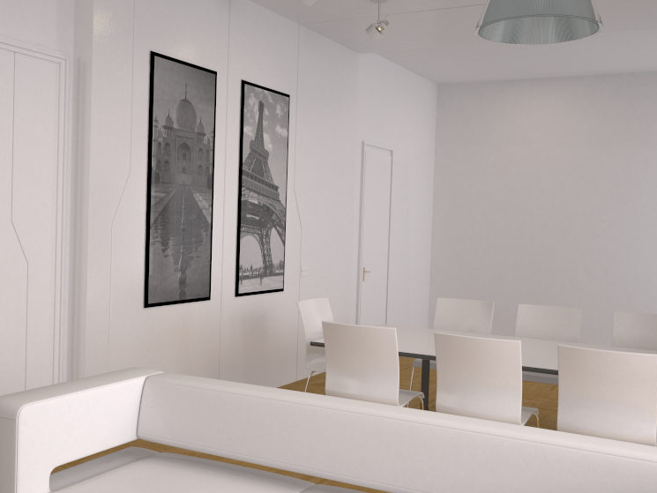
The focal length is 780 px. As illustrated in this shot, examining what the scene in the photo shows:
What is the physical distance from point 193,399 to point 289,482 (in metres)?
0.50

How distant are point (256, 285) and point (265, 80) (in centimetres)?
176

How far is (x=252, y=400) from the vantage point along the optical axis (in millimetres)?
2954

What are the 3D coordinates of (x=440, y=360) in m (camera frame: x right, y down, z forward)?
(0.62, 0.63, 4.39)

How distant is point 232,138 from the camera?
20.6ft

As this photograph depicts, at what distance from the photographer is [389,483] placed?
8.74 feet

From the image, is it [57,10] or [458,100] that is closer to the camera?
[57,10]

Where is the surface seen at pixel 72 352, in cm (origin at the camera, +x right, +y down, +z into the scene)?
(-165, 68, 497)

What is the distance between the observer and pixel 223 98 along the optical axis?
242 inches

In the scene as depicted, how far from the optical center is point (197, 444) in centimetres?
303

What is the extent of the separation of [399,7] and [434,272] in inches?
205

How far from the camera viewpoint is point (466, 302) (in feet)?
21.0

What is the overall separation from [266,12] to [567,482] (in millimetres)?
5204

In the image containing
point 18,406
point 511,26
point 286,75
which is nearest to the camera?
point 18,406

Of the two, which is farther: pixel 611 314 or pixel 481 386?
pixel 611 314

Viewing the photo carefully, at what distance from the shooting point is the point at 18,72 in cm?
456

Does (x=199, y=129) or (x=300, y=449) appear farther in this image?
(x=199, y=129)

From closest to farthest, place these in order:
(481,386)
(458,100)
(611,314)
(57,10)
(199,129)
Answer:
(481,386) → (57,10) → (199,129) → (611,314) → (458,100)

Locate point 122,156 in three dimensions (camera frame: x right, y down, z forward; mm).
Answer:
(-1372, -598, 5146)

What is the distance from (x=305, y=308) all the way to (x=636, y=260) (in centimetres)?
577

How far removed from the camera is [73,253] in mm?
4956

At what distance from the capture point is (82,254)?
4920 millimetres

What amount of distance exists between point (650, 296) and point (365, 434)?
26.5 feet
